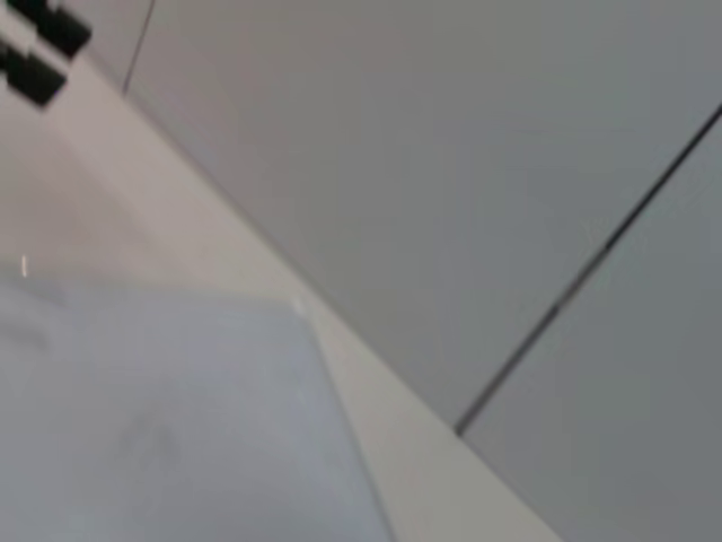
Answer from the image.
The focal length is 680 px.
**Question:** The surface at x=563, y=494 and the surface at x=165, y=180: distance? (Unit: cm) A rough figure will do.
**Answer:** 36 centimetres

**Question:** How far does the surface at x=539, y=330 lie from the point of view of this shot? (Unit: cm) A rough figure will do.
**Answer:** 42 centimetres

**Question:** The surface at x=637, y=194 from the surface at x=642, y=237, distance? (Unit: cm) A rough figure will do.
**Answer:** 2 centimetres

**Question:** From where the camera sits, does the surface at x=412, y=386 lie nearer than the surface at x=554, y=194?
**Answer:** no

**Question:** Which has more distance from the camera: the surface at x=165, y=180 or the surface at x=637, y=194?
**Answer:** the surface at x=165, y=180

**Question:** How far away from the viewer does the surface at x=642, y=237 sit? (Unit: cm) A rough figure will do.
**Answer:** 37 centimetres

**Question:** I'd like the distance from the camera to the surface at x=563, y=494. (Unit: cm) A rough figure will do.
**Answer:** 43 centimetres

